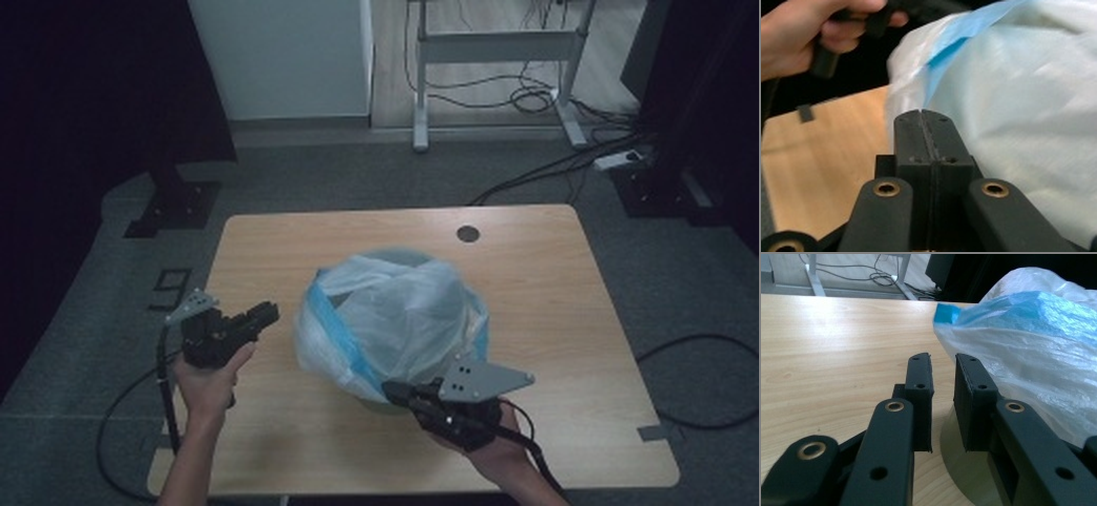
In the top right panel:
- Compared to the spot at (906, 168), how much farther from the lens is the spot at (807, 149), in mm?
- The spot at (807, 149) is 331mm farther back.
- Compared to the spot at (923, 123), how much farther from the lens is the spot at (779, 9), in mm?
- The spot at (779, 9) is 158mm farther back.
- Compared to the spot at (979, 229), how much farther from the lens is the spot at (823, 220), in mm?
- The spot at (823, 220) is 258mm farther back.
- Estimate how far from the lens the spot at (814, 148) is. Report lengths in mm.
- The spot at (814, 148) sits about 416mm away.
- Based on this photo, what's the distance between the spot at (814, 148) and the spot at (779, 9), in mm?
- It's about 198mm.
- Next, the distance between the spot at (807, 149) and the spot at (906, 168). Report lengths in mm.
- It comes to 367mm.
